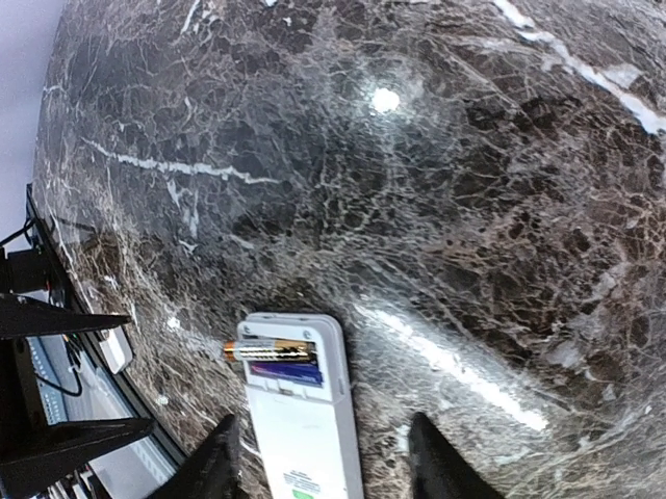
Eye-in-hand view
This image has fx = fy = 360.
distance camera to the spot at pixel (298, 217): 0.155 meters
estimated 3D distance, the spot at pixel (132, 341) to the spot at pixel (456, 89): 0.302 meters
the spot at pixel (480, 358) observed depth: 0.119 meters
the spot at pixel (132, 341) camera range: 0.276 meters
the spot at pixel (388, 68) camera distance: 0.122 meters
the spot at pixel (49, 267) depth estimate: 0.398 meters
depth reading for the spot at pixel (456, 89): 0.110 meters
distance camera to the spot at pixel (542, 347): 0.105 meters
